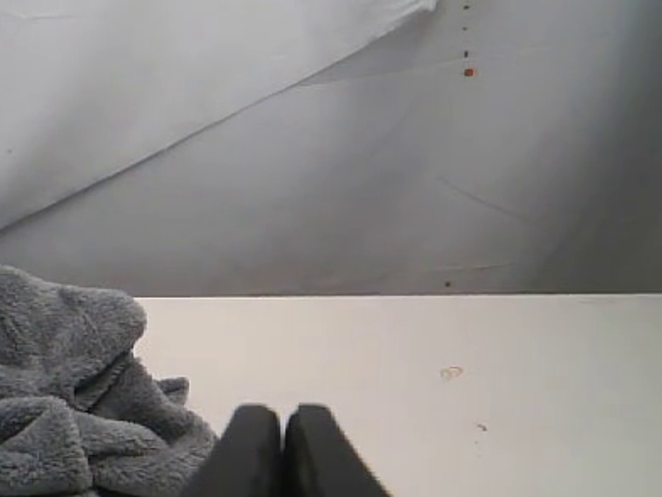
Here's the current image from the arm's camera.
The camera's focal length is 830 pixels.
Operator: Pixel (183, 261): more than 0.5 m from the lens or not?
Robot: Yes
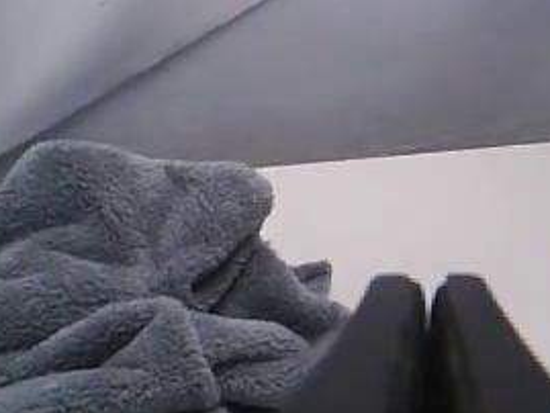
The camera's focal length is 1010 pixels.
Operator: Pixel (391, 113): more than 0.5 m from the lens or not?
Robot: Yes
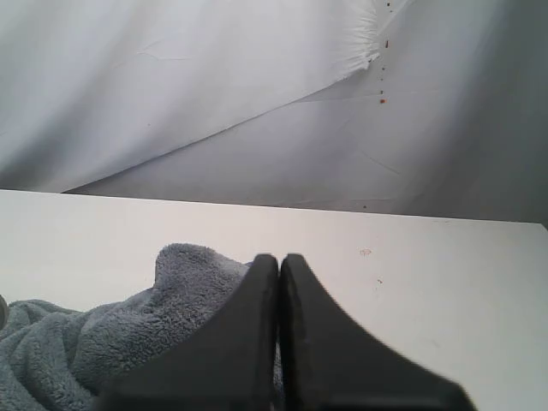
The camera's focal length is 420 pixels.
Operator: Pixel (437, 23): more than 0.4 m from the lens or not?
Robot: Yes
